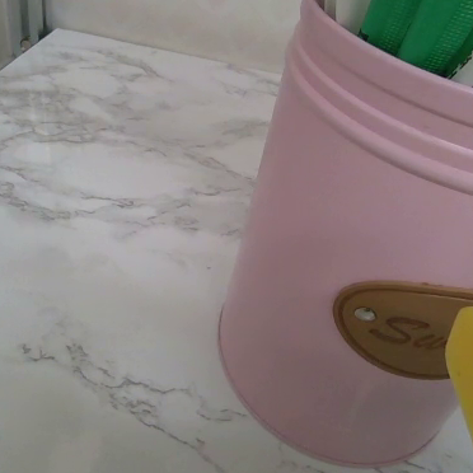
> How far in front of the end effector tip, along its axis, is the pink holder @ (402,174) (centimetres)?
3.3 cm
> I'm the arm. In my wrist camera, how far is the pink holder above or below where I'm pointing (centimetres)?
up by 1.6 cm
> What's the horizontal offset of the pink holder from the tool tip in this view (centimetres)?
right by 4.6 cm
